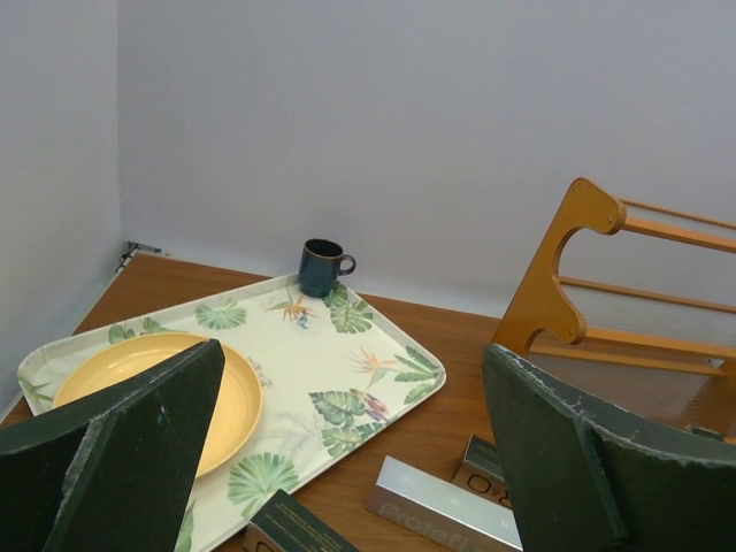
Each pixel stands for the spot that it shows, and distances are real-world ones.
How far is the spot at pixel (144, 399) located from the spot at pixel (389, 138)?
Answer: 63.2 cm
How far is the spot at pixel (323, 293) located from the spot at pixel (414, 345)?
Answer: 17.0 cm
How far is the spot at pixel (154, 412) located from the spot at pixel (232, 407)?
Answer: 42.4 cm
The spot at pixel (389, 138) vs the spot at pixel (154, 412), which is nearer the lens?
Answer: The spot at pixel (154, 412)
